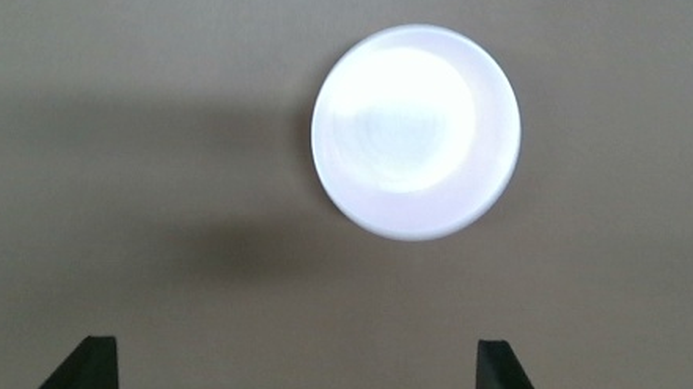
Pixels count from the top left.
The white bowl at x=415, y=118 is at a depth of 380 millimetres.
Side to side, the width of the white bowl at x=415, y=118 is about 124 millimetres.
